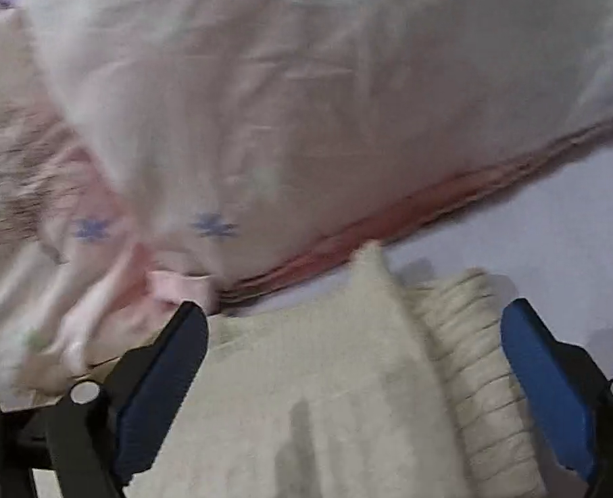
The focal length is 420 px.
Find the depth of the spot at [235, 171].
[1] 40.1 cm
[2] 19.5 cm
2
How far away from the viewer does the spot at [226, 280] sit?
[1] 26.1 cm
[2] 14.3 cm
1
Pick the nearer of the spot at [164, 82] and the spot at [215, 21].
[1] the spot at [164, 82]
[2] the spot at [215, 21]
2
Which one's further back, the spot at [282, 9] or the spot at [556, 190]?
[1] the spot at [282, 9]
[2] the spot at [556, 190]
2
